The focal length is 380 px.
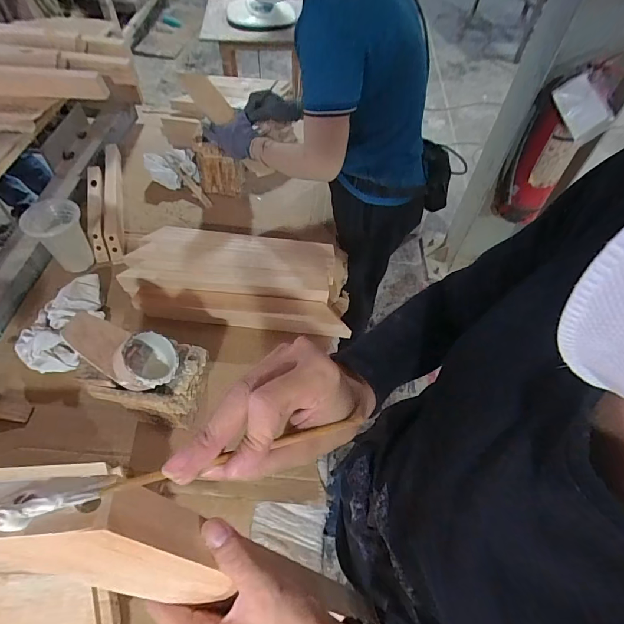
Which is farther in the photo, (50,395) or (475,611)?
(50,395)

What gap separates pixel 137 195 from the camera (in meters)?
1.06

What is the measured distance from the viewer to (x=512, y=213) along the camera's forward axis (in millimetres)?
1451

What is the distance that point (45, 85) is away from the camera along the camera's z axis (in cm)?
79.4

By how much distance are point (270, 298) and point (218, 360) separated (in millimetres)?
169

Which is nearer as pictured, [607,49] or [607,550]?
[607,550]

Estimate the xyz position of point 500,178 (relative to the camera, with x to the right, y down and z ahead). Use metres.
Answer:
(0.715, -0.507, 1.458)

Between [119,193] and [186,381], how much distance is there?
66.8cm

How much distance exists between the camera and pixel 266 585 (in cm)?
24.7

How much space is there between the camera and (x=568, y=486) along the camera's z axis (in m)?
0.19

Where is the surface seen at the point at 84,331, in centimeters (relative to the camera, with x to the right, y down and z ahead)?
(-32.9, 2.9, 55.5)

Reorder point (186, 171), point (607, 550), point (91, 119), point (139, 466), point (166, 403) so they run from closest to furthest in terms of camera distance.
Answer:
point (607, 550), point (166, 403), point (139, 466), point (186, 171), point (91, 119)

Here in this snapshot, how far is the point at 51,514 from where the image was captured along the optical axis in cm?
18.4

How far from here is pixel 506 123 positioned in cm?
133.0

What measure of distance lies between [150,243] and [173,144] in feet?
1.42

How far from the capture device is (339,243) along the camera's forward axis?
1052 mm

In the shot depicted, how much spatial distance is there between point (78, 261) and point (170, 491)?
0.56 metres

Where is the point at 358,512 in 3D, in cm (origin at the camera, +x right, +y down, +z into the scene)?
(5.3, 23.0, 44.2)

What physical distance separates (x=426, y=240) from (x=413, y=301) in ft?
5.48

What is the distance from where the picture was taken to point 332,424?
0.807 feet

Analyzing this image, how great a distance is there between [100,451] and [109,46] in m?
0.87

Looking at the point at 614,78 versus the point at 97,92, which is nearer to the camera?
the point at 97,92

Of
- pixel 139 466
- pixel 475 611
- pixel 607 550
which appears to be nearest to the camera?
pixel 607 550
